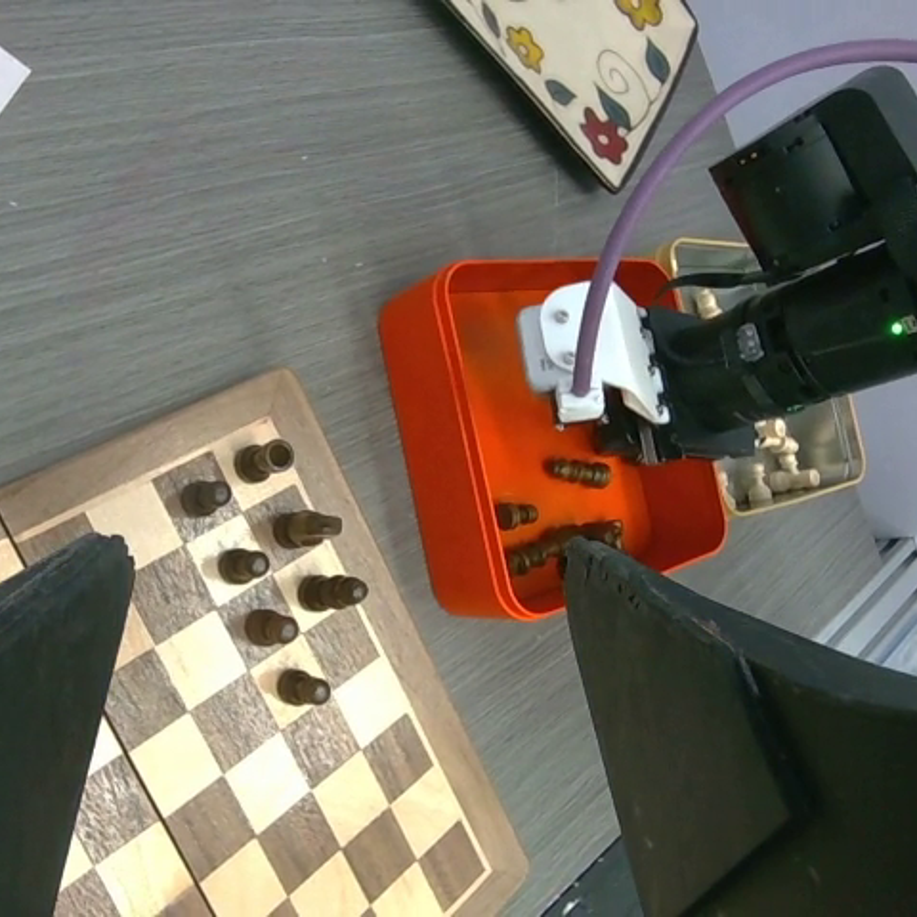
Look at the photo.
So is the dark pawn located at 298,688 left of the fingers, or right of them?
left

Approach-axis distance from fingertips to the board located at 232,801, please. I need it in centimeters.
0.9 cm

Is the orange tray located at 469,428 positioned to the left or right of the gripper in this frame?
right

Identify whether the board located at 232,801 is left or right of the gripper in the image.
left

How much does the wrist need to advance for the fingertips to be even with the orange tray? I need it in centimeters.
16.3 cm

